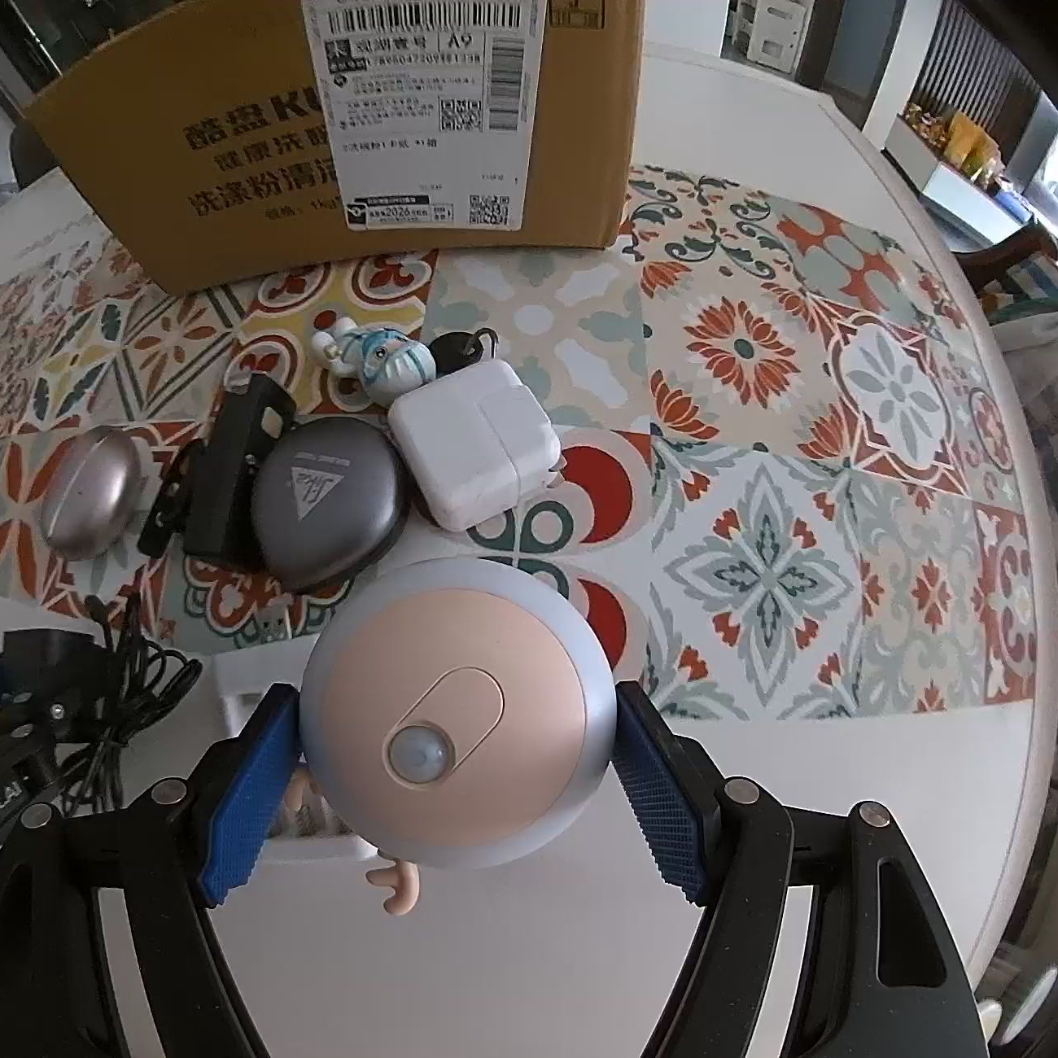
The width across the white charger cube works out to 4.4 cm.
The white charger cube at pixel [476, 439] lies at a distance from the grey round case at pixel [331, 494] of about 4.7 cm.
